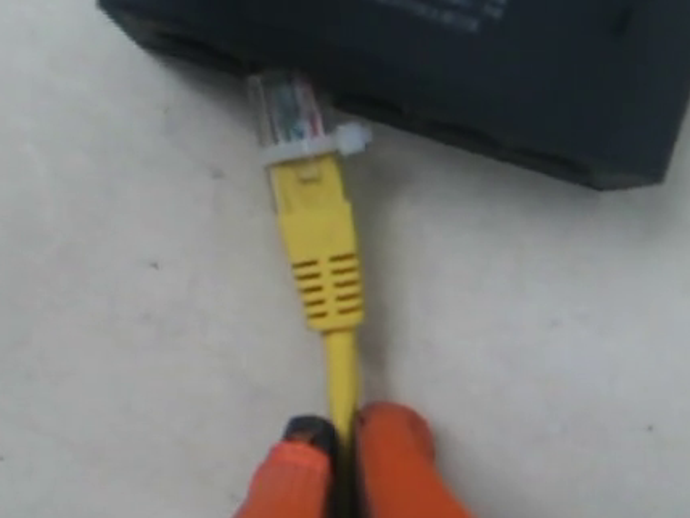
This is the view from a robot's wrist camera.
Query: How far does point (x=364, y=411) lie from the point of view of this shot? Report lengths in mm.
Result: About 118 mm from the camera.
Query: Point (x=599, y=94) closer than 270 mm to the lens?
Result: yes
Query: i need the depth for point (x=605, y=213)
Report lengths in mm.
Result: About 140 mm.
Query: Of the two, point (x=111, y=385) and point (x=504, y=98), which one is farther back?
Result: Point (x=111, y=385), it's more distant.
